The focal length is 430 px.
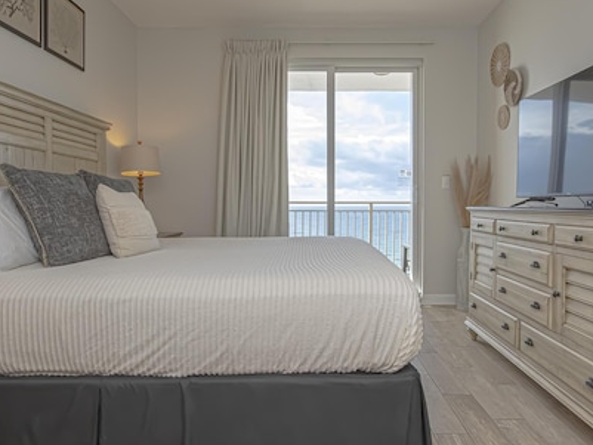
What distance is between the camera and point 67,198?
212cm

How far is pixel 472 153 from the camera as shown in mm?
4278

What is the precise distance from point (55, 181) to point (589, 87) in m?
2.73

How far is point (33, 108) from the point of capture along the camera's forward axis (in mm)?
2645

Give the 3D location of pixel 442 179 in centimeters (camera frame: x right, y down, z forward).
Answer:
(149, -44, 432)

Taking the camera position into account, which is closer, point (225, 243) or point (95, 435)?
point (95, 435)

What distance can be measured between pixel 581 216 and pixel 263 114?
3.04 meters

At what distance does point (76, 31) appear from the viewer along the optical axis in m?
3.16

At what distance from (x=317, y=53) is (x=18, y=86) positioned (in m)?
2.65

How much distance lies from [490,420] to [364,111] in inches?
127

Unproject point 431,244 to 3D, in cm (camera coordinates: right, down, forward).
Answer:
(138, 22, 436)

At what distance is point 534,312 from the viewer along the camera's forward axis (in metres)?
2.26

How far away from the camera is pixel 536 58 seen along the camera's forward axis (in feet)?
10.3

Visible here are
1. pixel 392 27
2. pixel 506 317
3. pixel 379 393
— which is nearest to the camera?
pixel 379 393

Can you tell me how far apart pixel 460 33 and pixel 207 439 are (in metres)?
4.26

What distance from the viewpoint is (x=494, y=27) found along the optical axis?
12.6ft

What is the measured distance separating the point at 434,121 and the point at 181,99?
2.56 meters

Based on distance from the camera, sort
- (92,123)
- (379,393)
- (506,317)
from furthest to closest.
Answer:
(92,123) → (506,317) → (379,393)

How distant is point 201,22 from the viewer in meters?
4.18

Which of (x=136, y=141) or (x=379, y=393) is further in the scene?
(x=136, y=141)

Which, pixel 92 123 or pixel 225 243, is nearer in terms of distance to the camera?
pixel 225 243

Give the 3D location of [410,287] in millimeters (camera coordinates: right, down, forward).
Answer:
(396, 223, 1489)

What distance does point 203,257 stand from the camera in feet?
6.74
